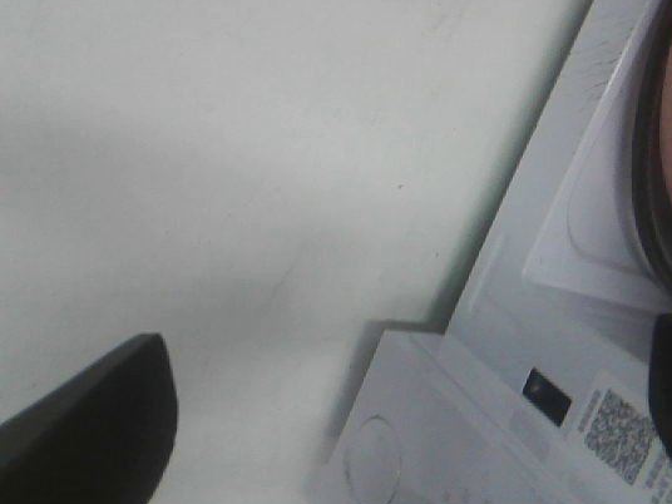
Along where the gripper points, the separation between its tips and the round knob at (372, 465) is 3.7 inches.
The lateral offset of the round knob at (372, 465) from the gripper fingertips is 0.4 inches to the left.
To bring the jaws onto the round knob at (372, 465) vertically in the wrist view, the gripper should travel 4.4 inches down.
